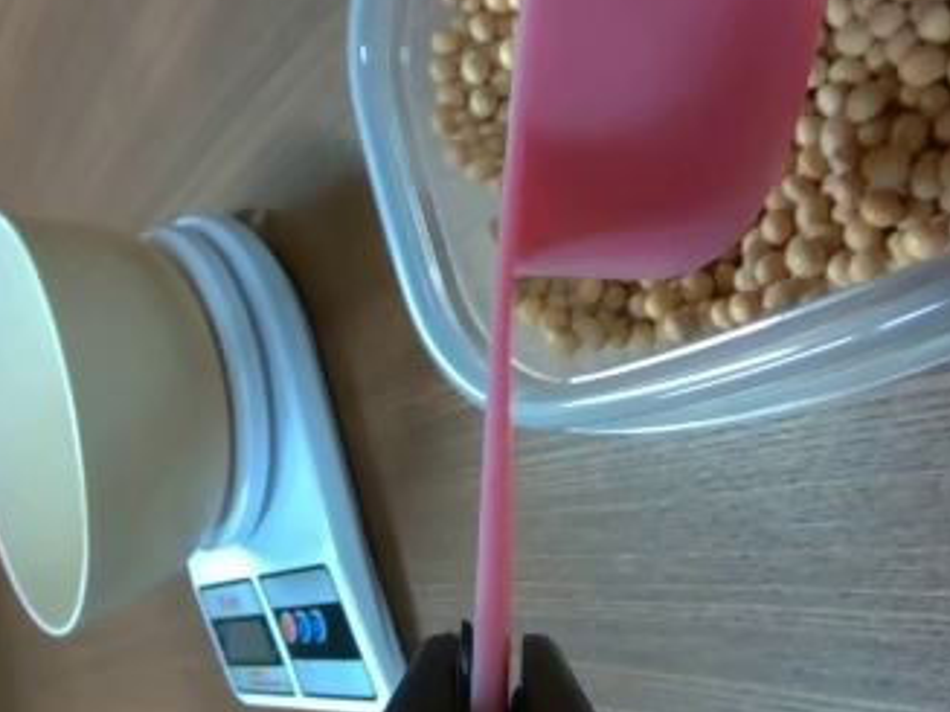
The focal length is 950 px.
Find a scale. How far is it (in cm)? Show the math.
Location: (280, 568)
Opposite edges: (181, 219), (322, 711)
Apparent size = √((322 − 181)² + (711 − 219)²) = 512 px
Physical size ≈ 21.2 cm
Depth = focal length × physical size / apparent size = 950 × 21.2 / 512 = 39.3 cm
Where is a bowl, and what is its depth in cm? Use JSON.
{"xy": [913, 321], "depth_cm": 12.3}
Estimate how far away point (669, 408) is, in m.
0.155
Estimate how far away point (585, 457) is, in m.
0.270
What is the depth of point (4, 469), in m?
0.429
